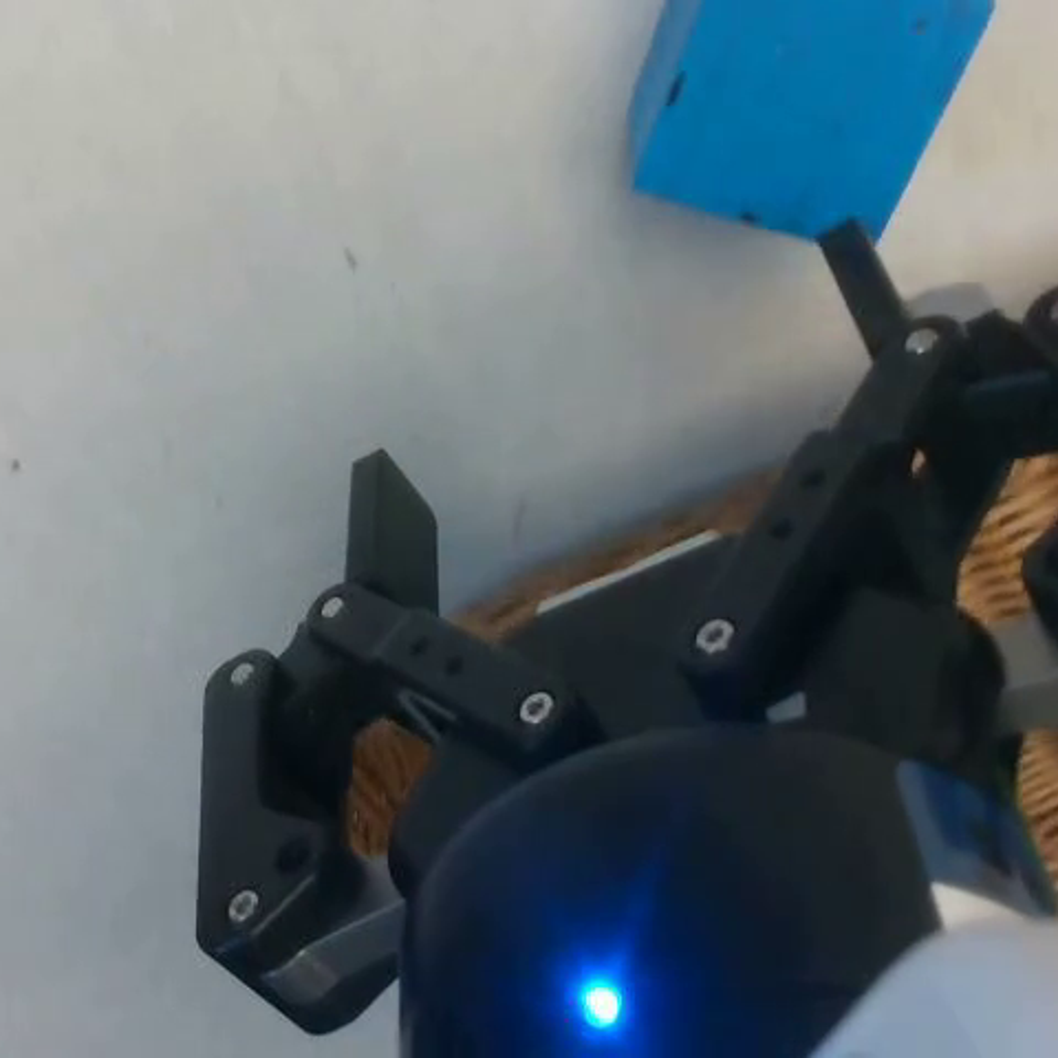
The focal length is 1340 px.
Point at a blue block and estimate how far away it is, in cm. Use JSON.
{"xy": [783, 115], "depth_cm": 24.6}
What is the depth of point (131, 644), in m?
0.402
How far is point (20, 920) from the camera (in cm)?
48.4
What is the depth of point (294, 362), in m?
0.342
